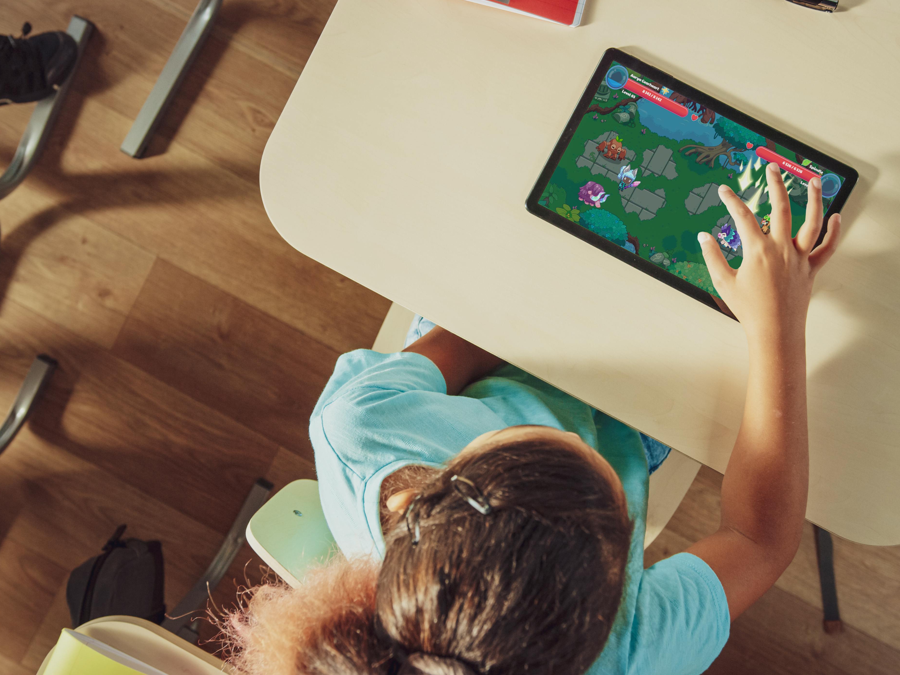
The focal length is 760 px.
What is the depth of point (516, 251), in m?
0.66
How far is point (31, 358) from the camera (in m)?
1.14
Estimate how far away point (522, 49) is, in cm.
66.2
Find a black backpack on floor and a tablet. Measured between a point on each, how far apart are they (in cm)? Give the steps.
Black backpack on floor: pixel (118, 582), depth ~ 93.6 cm
Tablet: pixel (671, 174), depth ~ 64.1 cm
Difference across the image ~ 74.2 cm
Depth difference = 93.6 - 64.1 = 29.5 cm
Distance = sqrt(difference across the image**2 + depth difference**2) = sqrt(74.2**2 + 29.5**2) = 79.8 cm
